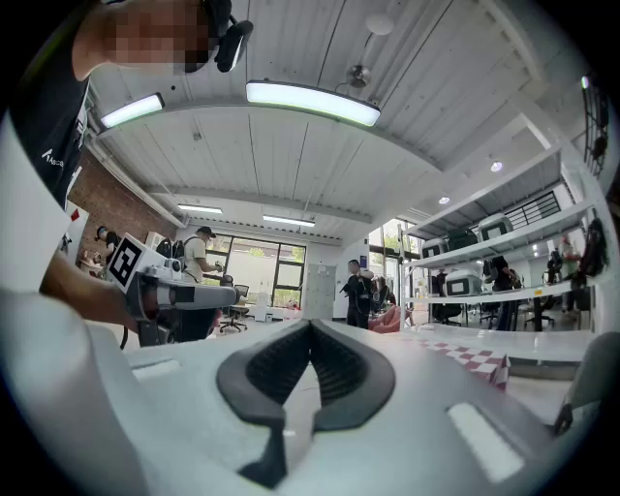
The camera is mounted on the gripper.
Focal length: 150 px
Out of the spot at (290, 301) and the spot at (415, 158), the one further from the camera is the spot at (290, 301).
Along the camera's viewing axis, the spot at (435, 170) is 1.57 m out.
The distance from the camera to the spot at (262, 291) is 4.59 m.
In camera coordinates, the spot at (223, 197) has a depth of 2.83 m.
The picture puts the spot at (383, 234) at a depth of 6.14 m.
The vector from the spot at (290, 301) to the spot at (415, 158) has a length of 4.82 m.
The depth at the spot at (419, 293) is 1.40 m.
